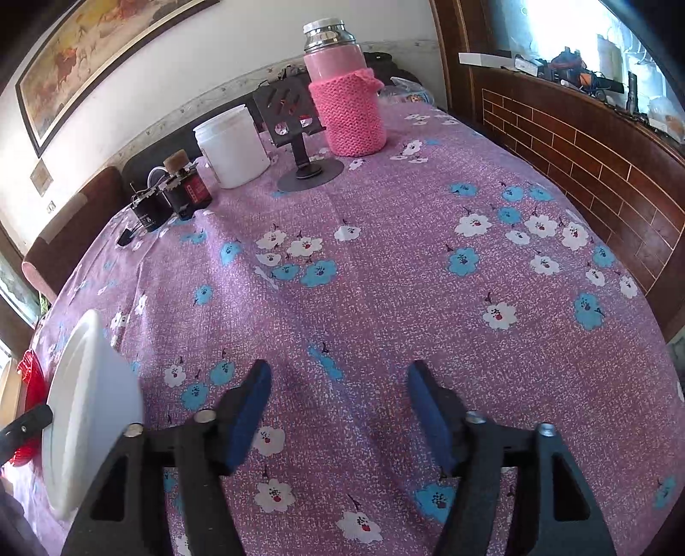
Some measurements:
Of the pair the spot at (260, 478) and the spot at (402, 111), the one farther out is the spot at (402, 111).
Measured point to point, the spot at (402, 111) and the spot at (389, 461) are 525 millimetres apart.
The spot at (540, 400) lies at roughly 94 millimetres from the camera.
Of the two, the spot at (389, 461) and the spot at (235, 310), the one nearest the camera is the spot at (389, 461).
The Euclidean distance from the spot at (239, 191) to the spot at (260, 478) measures 318 millimetres.
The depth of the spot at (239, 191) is 308 millimetres.
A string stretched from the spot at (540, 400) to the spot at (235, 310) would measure 197 millimetres.
